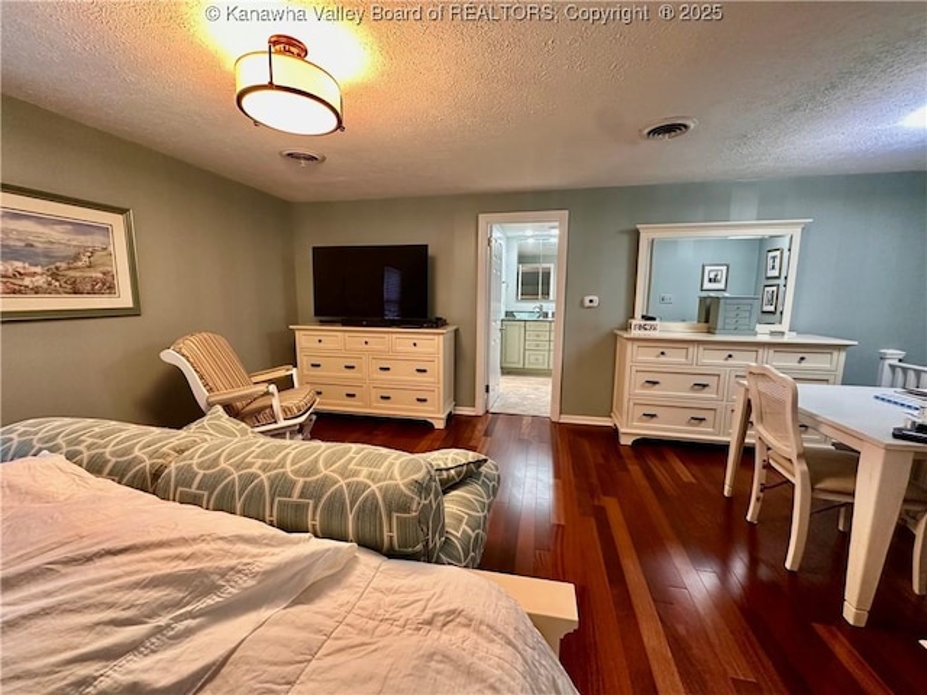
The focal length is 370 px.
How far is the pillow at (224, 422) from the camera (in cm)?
112.1
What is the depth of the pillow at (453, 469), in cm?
113.3
